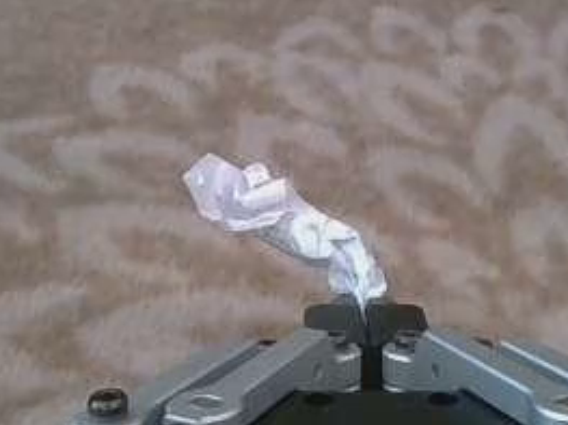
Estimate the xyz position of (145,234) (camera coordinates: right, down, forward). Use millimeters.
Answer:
(-44, 6, 277)

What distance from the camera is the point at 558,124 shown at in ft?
1.075

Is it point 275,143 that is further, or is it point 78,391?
point 275,143

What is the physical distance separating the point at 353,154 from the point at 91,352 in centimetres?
12.3

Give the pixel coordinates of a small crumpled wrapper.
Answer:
[275, 212]

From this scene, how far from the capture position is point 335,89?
13.65 inches

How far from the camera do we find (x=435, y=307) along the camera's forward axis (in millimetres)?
252

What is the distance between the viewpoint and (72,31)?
38.7cm

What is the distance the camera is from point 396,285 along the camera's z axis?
259mm

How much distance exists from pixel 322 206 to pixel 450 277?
0.167ft

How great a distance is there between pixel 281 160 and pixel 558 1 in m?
0.195

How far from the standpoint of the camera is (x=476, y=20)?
396 mm

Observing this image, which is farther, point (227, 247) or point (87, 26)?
point (87, 26)

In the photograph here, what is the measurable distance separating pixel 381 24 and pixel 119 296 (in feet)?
0.664

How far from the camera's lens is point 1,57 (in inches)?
14.50

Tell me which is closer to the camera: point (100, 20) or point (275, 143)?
point (275, 143)

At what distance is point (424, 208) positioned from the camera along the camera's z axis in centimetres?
28.7

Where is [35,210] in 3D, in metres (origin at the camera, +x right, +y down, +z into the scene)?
(-0.082, -0.001, 0.286)
